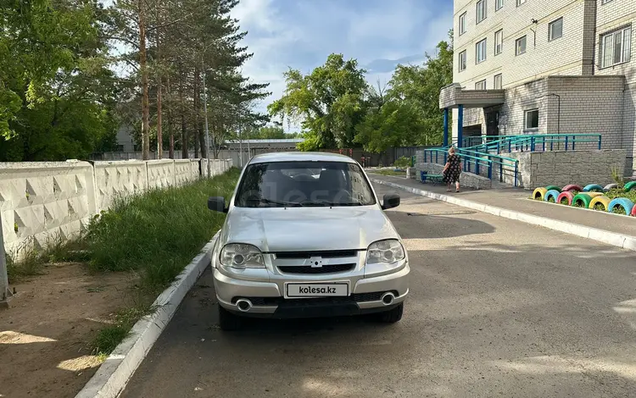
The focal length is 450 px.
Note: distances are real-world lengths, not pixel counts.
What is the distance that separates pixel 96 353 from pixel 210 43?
3183 cm

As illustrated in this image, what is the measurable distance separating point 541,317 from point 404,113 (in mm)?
48749

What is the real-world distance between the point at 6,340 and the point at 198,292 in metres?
2.03

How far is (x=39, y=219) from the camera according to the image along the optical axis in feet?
21.3

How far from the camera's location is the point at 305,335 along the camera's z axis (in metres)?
4.13

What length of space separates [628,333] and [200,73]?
1533 inches

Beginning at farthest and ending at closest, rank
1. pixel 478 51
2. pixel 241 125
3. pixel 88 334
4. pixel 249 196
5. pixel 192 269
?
1. pixel 241 125
2. pixel 478 51
3. pixel 192 269
4. pixel 249 196
5. pixel 88 334

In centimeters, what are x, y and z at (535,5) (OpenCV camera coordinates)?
(1169, -1041, 2444)

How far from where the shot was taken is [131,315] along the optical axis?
416cm

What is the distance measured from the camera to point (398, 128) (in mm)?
50938

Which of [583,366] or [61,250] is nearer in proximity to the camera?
[583,366]

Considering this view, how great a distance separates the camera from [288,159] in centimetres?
536

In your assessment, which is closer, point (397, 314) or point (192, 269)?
point (397, 314)

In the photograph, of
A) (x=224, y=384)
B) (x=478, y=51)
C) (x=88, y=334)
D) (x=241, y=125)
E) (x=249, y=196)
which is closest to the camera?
(x=224, y=384)

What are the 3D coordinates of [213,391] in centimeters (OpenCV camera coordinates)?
(-73, 135, 319)

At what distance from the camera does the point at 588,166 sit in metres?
16.1

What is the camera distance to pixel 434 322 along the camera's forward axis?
4.38m

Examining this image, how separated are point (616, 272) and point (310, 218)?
14.5 ft

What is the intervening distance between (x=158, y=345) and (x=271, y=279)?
125 cm

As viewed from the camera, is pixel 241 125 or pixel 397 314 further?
pixel 241 125

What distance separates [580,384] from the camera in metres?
3.15

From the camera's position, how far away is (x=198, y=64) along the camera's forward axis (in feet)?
105

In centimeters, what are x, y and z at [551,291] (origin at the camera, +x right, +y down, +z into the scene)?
(268, 107, 522)
